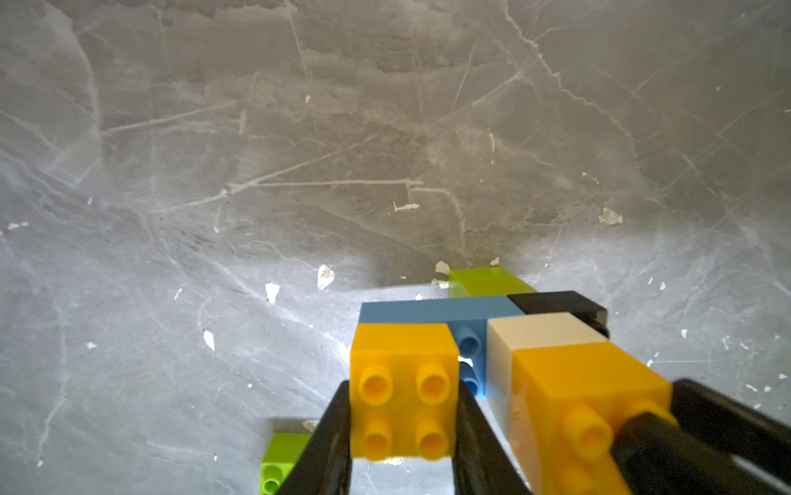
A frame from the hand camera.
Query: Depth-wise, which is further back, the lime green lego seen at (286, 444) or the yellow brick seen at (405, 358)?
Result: The lime green lego
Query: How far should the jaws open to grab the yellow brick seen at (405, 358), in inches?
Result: 1.2 inches
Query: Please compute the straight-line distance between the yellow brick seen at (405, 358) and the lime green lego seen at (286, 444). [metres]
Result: 0.131 metres
